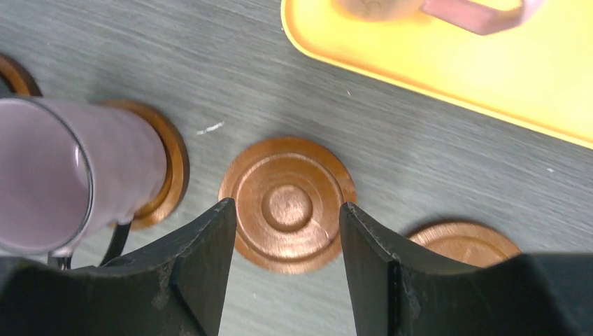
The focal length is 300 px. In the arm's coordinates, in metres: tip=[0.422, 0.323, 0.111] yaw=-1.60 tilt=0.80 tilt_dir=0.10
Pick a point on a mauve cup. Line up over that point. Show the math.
Mauve cup: at (97, 153)
Where the gripper would land: (303, 186)
Error right in the image ~ -0.106 m
Error up in the image ~ 0.027 m
Image right, in the arm's axes = (cos(yaw), sin(yaw)) = (cos(-1.60), sin(-1.60)) = (-0.029, -1.000)
Image up, in the arm's axes = (-sin(yaw), cos(yaw)) = (1.000, -0.029)
Move = error right * image right + error up * image up = -0.106 * (-0.029, -1.000) + 0.027 * (1.000, -0.029) = (0.030, 0.105) m
Goal = tip + move = (0.422, 0.323) + (0.030, 0.105) = (0.452, 0.428) m
Distance to move = sqrt(0.030**2 + 0.105**2) = 0.109 m
Lined up already (within 0.02 m)? 0.109 >= 0.02, so no
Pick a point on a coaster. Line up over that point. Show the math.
Coaster: at (287, 181)
Where the gripper would land: (303, 186)
Error right in the image ~ -0.013 m
Error up in the image ~ 0.004 m
Image right, in the arm's axes = (cos(yaw), sin(yaw)) = (cos(-1.60), sin(-1.60)) = (-0.029, -1.000)
Image up, in the arm's axes = (-sin(yaw), cos(yaw)) = (1.000, -0.029)
Move = error right * image right + error up * image up = -0.013 * (-0.029, -1.000) + 0.004 * (1.000, -0.029) = (0.004, 0.013) m
Goal = tip + move = (0.422, 0.323) + (0.004, 0.013) = (0.426, 0.336) m
Distance to move = sqrt(0.004**2 + 0.013**2) = 0.014 m
Lined up already (within 0.02 m)? 0.014 < 0.02, so yes
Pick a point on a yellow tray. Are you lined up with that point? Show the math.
Yellow tray: at (513, 73)
Where the gripper would land: (303, 186)
Error right in the image ~ 0.146 m
Error up in the image ~ 0.080 m
Image right, in the arm's axes = (cos(yaw), sin(yaw)) = (cos(-1.60), sin(-1.60)) = (-0.029, -1.000)
Image up, in the arm's axes = (-sin(yaw), cos(yaw)) = (1.000, -0.029)
Move = error right * image right + error up * image up = 0.146 * (-0.029, -1.000) + 0.080 * (1.000, -0.029) = (0.076, -0.148) m
Goal = tip + move = (0.422, 0.323) + (0.076, -0.148) = (0.498, 0.175) m
Distance to move = sqrt(0.076**2 + (-0.148)**2) = 0.166 m
Lined up (within 0.02 m)? 0.166 >= 0.02, so no
